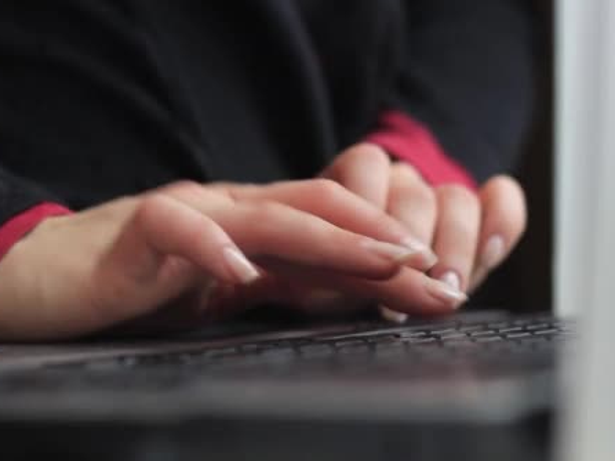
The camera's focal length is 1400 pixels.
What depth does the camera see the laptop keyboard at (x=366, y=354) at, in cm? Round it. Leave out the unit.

44

